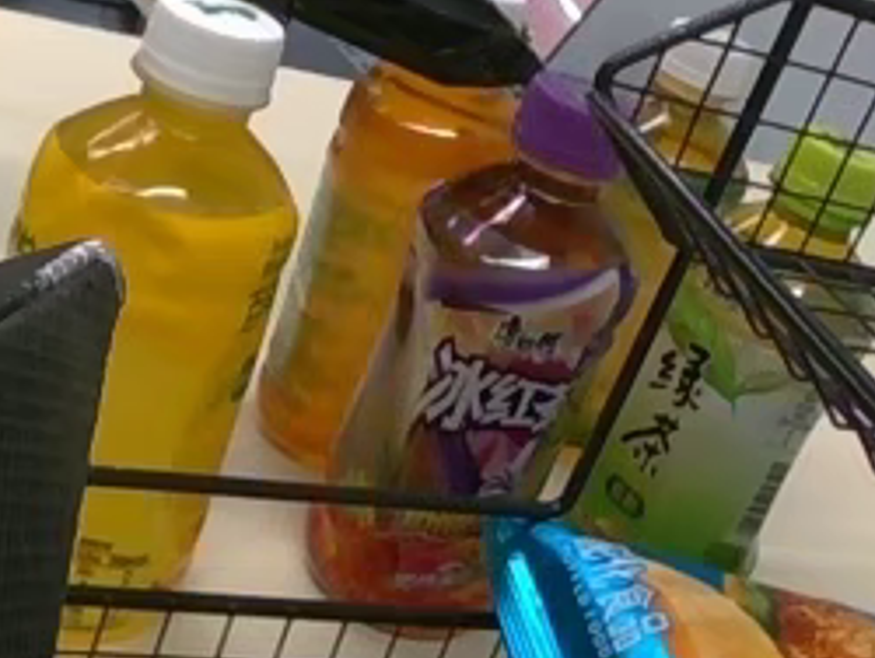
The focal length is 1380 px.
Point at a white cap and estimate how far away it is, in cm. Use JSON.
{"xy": [211, 47], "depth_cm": 28.9}
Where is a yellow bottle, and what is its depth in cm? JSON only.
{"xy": [414, 131], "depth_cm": 36.7}
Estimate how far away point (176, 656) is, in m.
0.335
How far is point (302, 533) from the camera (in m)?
0.396
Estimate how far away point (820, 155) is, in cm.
37.7
